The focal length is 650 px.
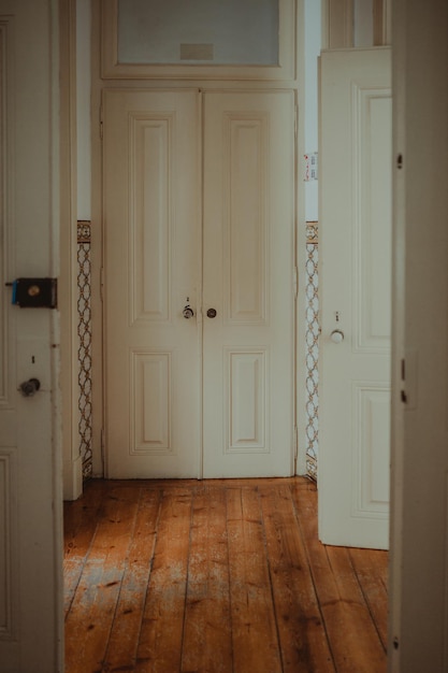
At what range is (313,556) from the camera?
2965 millimetres

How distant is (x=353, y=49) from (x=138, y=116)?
1.60 metres

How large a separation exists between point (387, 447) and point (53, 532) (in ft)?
5.48

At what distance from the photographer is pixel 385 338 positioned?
296 centimetres

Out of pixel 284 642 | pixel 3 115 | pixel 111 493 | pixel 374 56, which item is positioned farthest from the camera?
pixel 111 493

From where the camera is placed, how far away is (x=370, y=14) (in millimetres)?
3248

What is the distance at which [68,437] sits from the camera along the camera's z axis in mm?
3705

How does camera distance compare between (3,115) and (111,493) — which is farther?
(111,493)

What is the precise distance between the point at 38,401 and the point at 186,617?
1.11 metres

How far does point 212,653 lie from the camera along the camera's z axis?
2178mm

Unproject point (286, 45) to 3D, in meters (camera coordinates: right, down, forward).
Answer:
(0.39, -1.81, 4.04)

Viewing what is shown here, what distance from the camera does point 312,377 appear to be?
4.09m

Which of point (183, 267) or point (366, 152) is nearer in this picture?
point (366, 152)

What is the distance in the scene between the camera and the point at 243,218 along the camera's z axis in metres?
4.09

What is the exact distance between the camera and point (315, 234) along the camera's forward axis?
13.3ft

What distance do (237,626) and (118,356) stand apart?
2.12 m

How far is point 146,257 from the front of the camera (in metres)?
4.10

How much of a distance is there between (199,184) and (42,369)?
8.23 feet

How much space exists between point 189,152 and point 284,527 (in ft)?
7.61

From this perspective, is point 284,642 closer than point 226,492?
Yes

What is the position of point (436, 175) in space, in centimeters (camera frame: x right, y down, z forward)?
(54, -41, 164)

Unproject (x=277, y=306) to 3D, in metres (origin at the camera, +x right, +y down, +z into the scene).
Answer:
(0.34, -0.19, 4.11)

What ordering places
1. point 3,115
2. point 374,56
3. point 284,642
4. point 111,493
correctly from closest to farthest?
1. point 3,115
2. point 284,642
3. point 374,56
4. point 111,493
